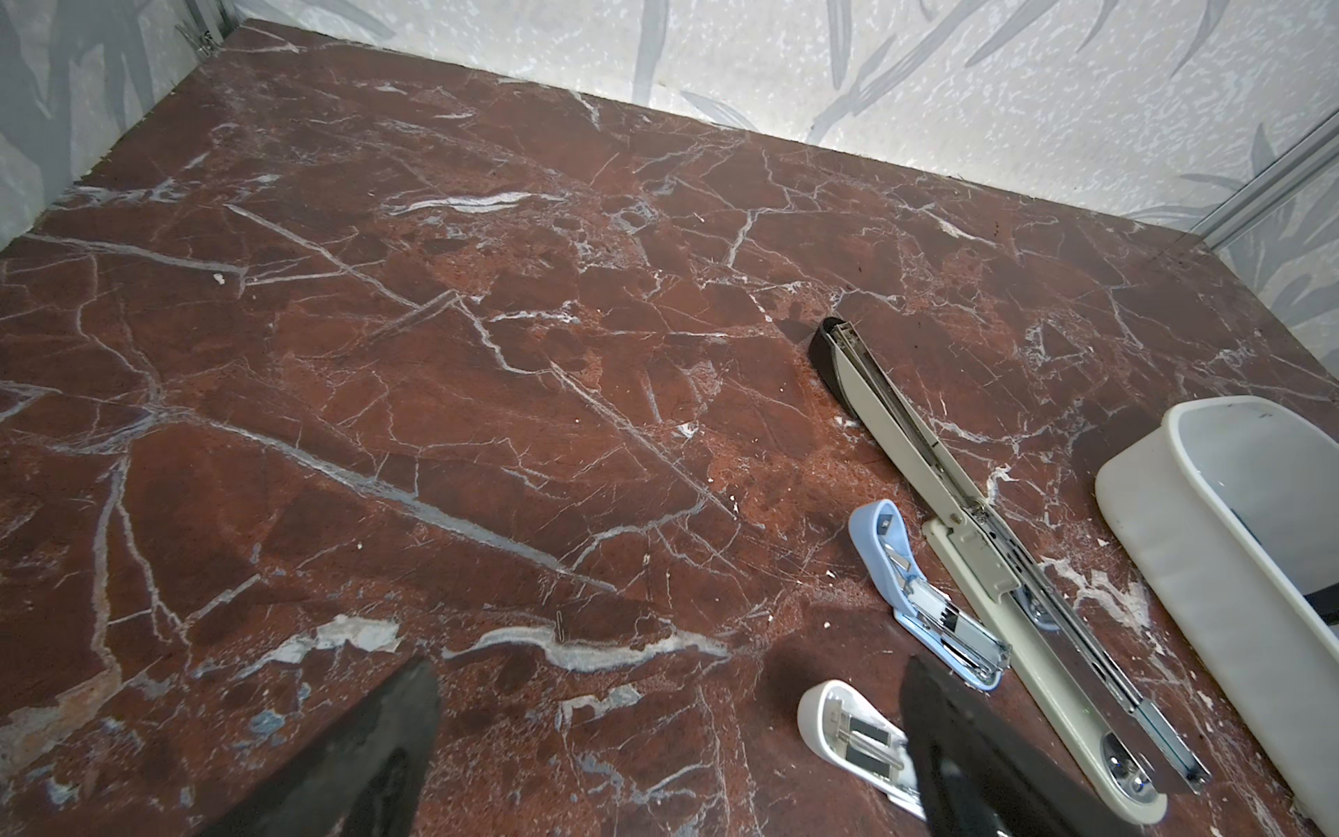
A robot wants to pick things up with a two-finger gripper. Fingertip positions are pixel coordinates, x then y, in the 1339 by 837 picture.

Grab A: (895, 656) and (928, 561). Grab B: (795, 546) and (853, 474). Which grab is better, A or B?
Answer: A

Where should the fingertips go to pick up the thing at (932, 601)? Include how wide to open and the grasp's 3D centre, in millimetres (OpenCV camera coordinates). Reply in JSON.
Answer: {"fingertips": [[879, 644], [925, 555]], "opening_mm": 61, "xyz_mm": [126, 90, 250]}

